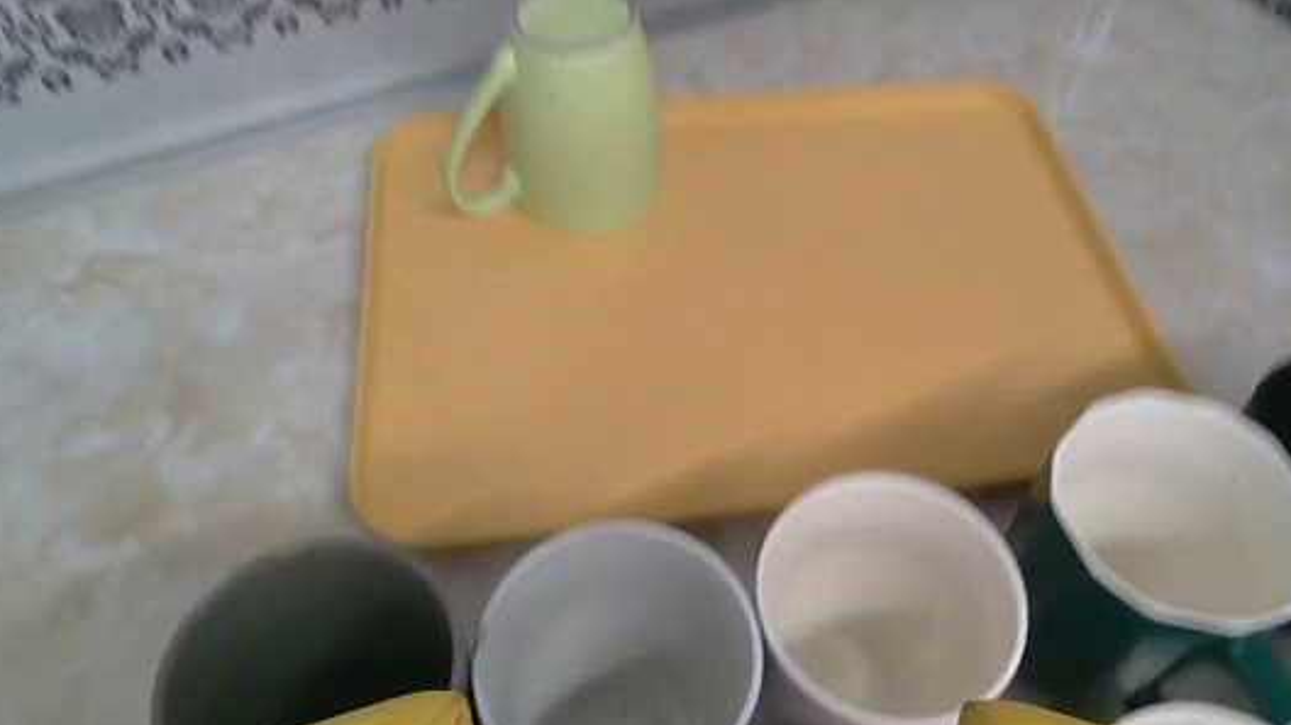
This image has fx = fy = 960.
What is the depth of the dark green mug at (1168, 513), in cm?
31.2
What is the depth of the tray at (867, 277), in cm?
48.8
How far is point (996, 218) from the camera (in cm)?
52.2
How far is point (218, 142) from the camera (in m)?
0.550
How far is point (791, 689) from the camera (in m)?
0.273
